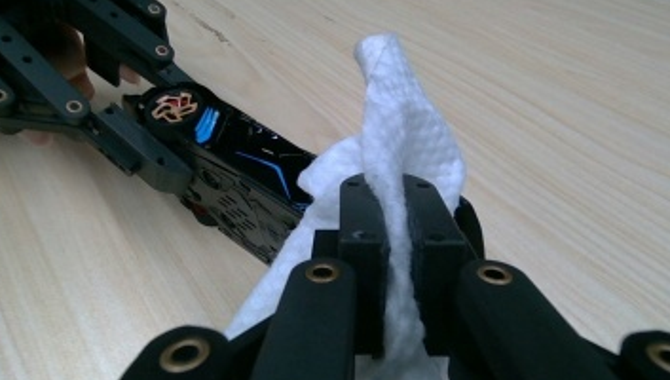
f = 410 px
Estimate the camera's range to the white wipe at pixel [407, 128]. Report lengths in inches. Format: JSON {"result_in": 4.5}
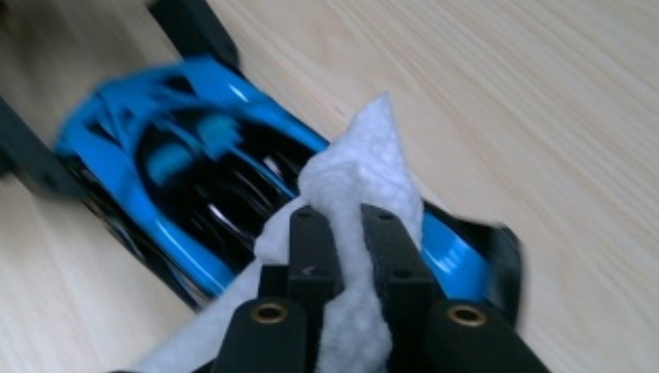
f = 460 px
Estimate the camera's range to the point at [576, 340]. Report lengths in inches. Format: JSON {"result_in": 5.8}
